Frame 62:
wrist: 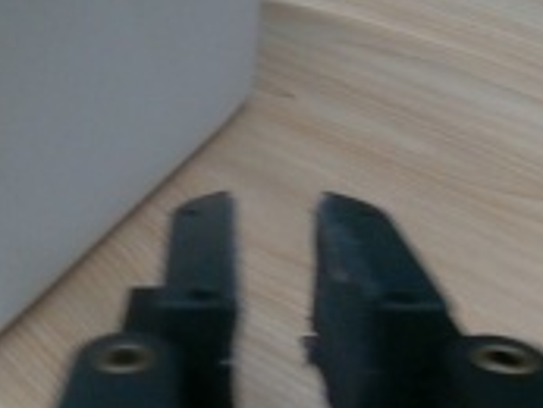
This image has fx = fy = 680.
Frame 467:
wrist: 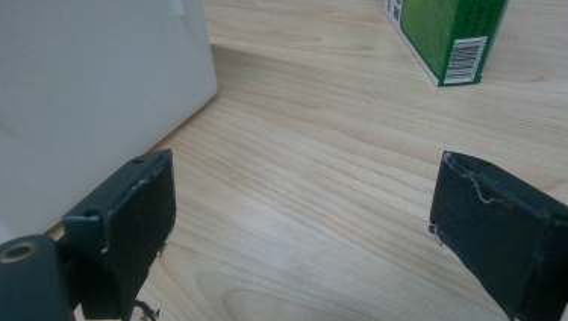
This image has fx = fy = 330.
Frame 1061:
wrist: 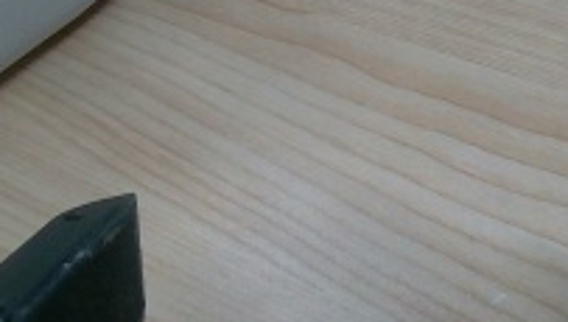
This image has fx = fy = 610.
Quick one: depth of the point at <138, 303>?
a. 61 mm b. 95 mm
b
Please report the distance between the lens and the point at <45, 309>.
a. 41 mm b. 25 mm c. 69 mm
c
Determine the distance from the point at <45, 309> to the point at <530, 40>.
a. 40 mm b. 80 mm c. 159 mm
c
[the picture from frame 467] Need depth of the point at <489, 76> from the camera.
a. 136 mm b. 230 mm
b
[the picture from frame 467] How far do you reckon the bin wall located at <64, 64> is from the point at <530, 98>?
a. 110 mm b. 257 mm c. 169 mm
b
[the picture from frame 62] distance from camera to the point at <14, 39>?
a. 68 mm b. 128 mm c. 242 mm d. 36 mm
b
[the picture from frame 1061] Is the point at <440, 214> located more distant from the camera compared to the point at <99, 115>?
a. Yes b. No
b
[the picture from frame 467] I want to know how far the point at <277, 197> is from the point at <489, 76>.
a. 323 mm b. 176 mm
b
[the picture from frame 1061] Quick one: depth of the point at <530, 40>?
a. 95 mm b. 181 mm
b
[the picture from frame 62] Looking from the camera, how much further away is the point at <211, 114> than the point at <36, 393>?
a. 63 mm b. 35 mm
a
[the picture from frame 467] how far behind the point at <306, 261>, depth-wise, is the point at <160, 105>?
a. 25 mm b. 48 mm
b
